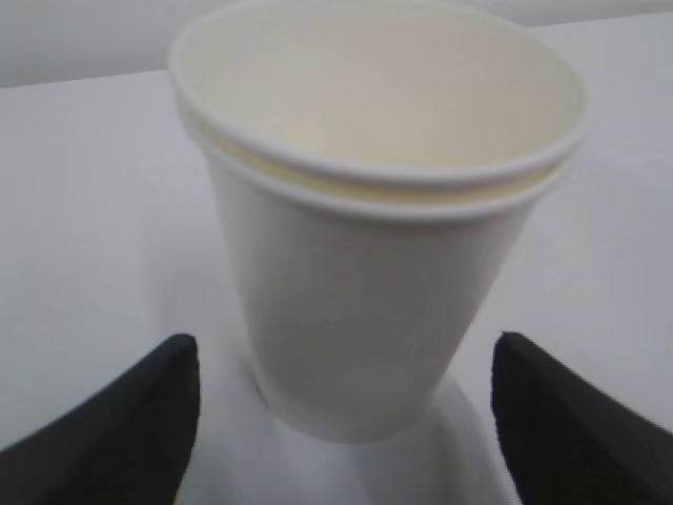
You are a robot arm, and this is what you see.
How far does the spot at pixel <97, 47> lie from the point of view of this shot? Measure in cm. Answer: It's 28.2 centimetres away.
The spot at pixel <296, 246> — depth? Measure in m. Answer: Roughly 0.079 metres.
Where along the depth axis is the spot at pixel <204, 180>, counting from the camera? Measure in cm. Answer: 21.0 centimetres.
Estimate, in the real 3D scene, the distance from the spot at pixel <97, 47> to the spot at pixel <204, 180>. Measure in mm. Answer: Just about 131 millimetres.
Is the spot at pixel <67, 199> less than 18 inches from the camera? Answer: yes
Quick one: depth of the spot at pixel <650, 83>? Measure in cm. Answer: Depth: 30.9 centimetres.
